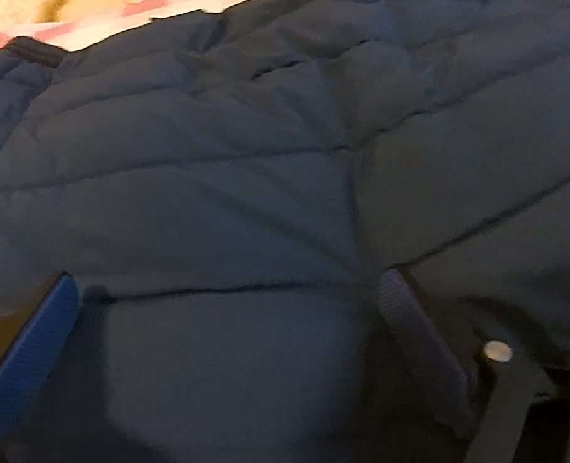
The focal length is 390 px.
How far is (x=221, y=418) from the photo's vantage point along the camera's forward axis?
0.099 m

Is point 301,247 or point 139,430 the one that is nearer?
point 139,430

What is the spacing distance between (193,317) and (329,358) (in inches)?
1.71

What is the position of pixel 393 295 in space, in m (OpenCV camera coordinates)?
(0.031, 0.019, 0.107)

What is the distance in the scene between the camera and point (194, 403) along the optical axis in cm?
10.1

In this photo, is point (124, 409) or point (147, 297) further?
point (147, 297)

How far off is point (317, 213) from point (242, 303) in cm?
4.0

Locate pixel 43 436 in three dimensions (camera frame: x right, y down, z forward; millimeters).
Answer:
(-67, 65, 87)

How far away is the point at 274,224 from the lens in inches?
5.19

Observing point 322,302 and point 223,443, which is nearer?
point 223,443

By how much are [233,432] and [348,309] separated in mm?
51

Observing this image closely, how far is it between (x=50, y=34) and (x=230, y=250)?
1.260 ft

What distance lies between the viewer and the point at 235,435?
96 mm

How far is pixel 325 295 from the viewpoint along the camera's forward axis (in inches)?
4.86

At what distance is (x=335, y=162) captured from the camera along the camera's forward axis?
14.5 cm

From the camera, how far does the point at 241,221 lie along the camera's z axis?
0.430 feet

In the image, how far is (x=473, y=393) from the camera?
69 millimetres
